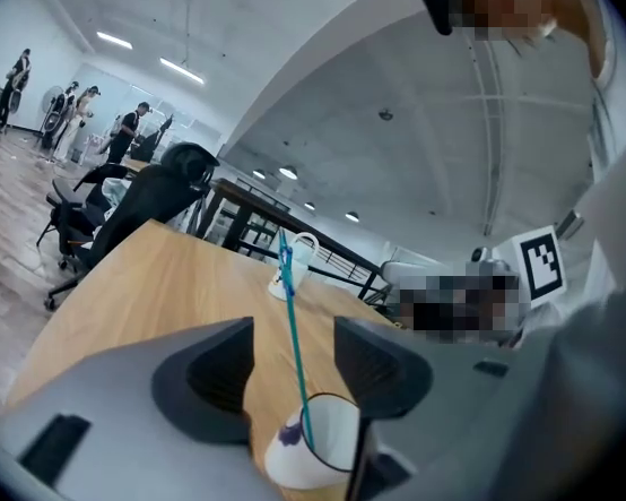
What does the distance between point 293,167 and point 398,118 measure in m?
2.790

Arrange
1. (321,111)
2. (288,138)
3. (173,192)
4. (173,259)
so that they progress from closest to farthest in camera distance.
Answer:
(173,259) → (173,192) → (321,111) → (288,138)

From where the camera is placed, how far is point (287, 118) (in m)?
3.315

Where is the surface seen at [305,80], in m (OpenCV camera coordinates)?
(-0.069, -2.951, 2.148)

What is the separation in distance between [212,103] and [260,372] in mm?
5279

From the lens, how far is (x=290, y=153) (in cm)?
490.1

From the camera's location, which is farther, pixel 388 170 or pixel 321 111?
pixel 388 170

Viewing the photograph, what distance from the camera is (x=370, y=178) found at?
4486 millimetres

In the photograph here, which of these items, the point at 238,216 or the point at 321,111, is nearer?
the point at 238,216

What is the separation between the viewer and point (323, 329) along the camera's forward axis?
1.557ft

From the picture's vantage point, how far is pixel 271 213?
818 millimetres

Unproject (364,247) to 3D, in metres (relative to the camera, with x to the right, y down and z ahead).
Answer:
(2.075, -0.119, 6.776)

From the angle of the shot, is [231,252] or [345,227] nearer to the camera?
[231,252]

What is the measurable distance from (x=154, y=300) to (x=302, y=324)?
343mm

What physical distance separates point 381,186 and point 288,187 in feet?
12.147

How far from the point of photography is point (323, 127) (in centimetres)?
324.8

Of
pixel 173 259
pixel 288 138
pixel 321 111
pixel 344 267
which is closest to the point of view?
pixel 173 259

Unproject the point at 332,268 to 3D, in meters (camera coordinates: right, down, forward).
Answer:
(0.780, 0.718, 6.723)

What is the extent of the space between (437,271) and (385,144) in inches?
151.73

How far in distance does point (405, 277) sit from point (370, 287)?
165.8 cm

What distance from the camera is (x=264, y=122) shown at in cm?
372.0

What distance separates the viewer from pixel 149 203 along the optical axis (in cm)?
53.4

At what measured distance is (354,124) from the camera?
112.18 inches
